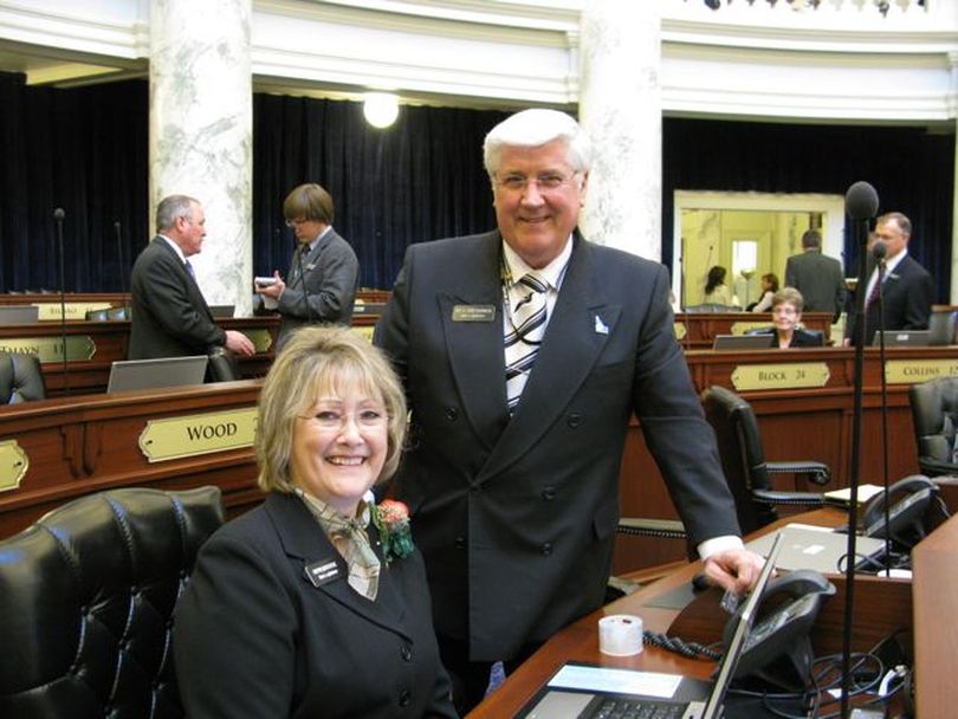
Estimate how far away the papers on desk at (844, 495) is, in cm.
287.3
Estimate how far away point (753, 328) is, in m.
8.66
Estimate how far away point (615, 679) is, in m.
1.57
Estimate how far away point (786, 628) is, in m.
1.57
